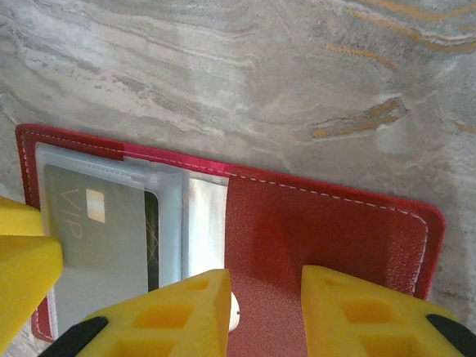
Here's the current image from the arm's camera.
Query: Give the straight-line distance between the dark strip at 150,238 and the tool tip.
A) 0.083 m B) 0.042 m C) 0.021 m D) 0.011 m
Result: B
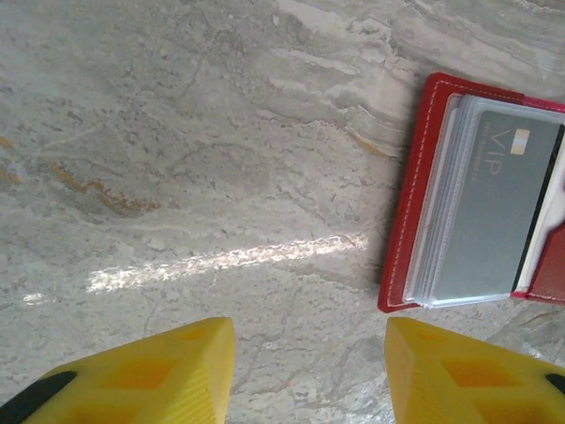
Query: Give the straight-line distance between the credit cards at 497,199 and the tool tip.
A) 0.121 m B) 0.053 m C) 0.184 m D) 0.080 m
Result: A
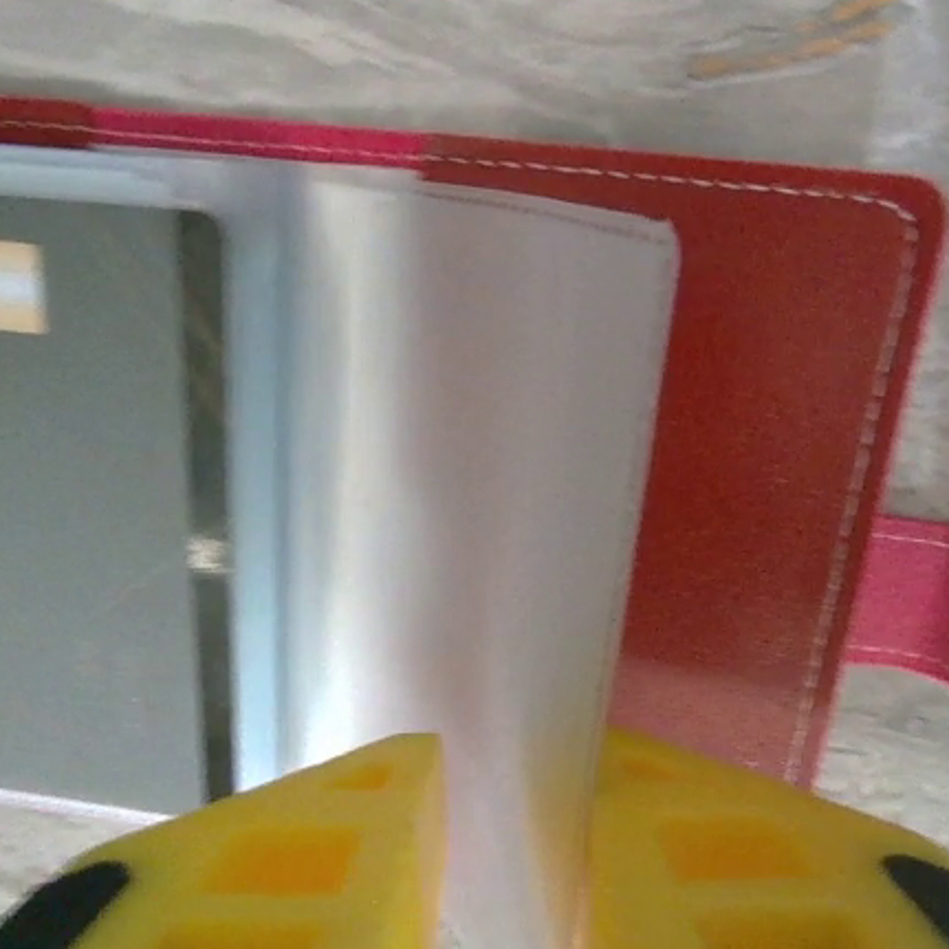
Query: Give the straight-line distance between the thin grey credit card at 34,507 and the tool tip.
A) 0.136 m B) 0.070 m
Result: B
